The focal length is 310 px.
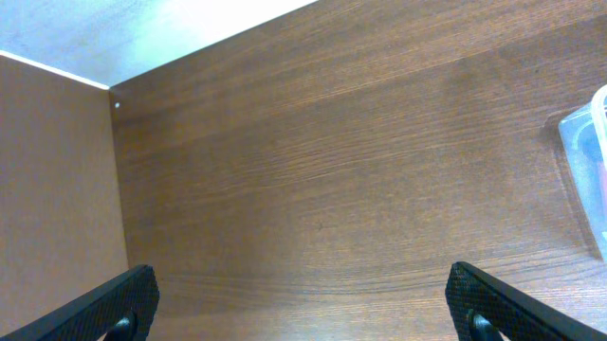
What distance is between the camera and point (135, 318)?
84 millimetres

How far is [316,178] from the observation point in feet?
1.421

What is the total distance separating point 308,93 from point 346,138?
88 mm

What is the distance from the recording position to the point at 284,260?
44.2cm

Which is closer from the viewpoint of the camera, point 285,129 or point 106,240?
point 285,129

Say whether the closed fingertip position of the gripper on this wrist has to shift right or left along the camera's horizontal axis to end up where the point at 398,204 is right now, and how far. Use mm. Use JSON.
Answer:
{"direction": "right", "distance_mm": 122}

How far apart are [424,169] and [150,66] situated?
1.594 ft

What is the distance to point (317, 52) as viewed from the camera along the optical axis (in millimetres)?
444

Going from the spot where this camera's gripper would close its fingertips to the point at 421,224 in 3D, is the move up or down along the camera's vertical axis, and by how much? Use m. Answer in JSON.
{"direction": "down", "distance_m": 0.034}

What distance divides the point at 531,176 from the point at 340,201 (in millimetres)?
225

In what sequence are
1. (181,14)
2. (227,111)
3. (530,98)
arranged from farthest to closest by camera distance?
(227,111)
(181,14)
(530,98)

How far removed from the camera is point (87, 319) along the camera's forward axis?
6.6cm

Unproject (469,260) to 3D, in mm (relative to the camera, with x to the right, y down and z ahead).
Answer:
(196, 106, 363)

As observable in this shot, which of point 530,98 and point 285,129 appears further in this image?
point 285,129

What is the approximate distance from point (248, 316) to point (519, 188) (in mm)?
398

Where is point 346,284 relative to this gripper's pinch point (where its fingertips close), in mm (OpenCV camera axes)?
(58, 118, 315)

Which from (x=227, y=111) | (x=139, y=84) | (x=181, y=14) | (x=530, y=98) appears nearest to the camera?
(x=530, y=98)

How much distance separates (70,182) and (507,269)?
630 millimetres

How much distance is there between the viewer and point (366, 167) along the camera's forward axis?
411mm

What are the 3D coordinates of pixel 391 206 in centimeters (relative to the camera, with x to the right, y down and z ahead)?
(11.2, 4.5, 39.7)

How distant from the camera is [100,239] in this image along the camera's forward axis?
0.511 metres

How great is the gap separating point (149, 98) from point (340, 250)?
424 millimetres

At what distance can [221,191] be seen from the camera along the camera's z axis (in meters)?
0.484

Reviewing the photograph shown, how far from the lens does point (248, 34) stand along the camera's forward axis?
48.5 centimetres

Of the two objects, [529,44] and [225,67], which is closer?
[529,44]

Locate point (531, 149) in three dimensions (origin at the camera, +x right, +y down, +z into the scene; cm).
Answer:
(26.0, -2.5, 34.8)

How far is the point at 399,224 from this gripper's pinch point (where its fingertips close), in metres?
0.323
